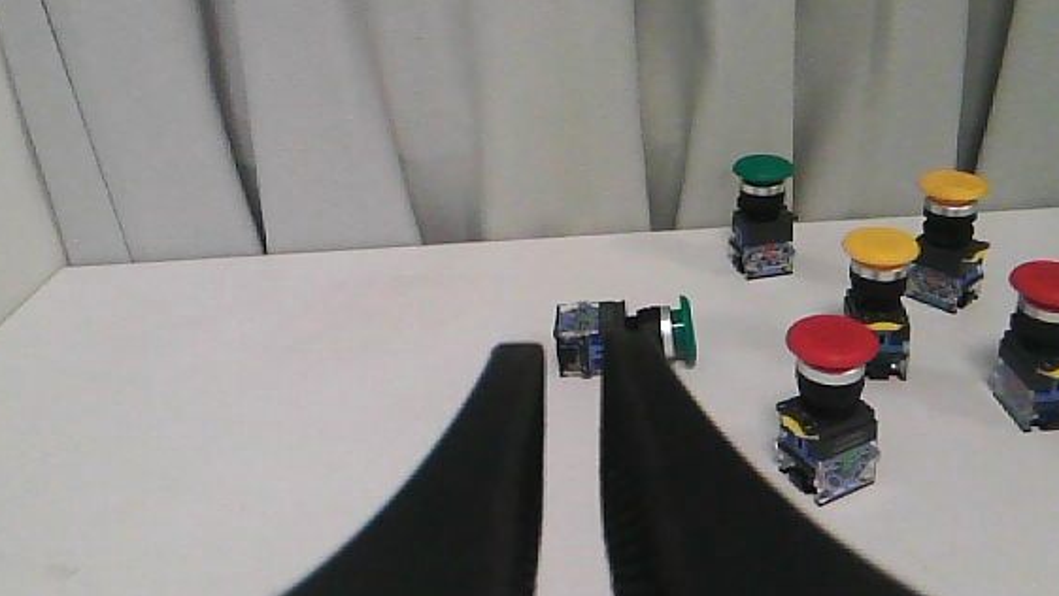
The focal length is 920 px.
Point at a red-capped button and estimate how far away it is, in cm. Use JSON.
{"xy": [831, 342], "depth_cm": 39.9}
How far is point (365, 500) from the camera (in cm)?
44.3
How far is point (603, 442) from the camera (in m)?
0.117
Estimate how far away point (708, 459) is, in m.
0.084
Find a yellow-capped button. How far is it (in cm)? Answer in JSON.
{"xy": [882, 248], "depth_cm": 47.8}
